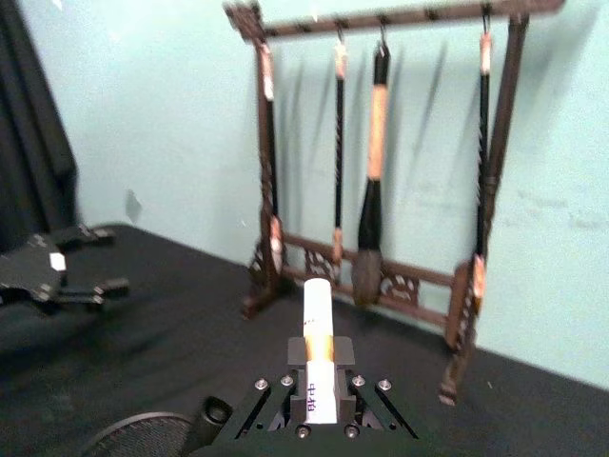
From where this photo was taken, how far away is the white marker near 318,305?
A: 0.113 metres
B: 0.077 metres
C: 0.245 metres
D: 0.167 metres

D

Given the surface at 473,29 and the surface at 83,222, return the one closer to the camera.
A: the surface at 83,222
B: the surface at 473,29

B

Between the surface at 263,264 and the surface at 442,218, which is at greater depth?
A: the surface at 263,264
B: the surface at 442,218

A

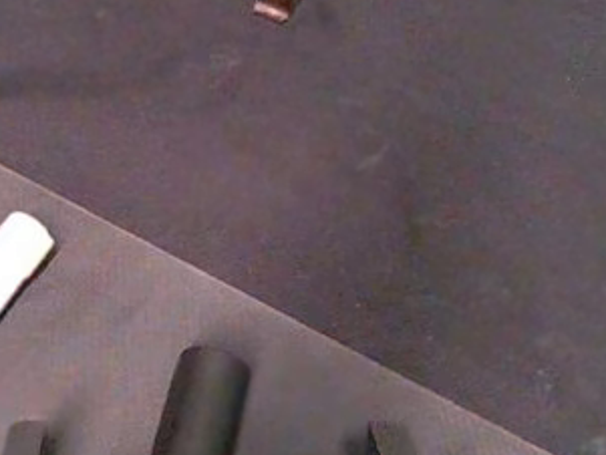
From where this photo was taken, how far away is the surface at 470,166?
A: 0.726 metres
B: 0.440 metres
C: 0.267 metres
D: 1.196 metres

C

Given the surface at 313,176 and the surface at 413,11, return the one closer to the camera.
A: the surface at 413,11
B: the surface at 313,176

B

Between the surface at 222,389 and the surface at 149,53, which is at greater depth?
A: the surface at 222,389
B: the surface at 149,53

B

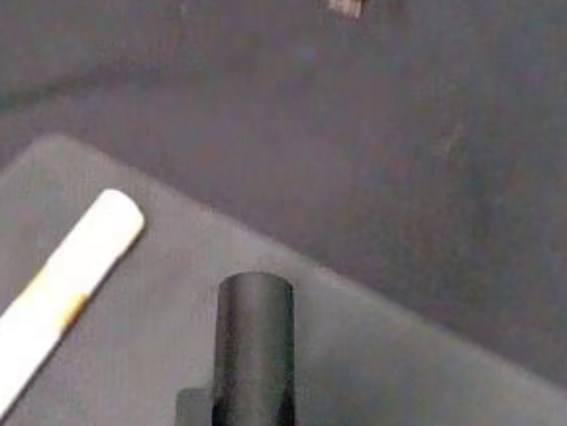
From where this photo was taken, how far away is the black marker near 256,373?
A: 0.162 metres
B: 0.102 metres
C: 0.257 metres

A

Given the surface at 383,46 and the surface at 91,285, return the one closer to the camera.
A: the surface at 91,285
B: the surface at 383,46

A

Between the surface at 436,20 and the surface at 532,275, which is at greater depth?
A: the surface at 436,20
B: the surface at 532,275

A

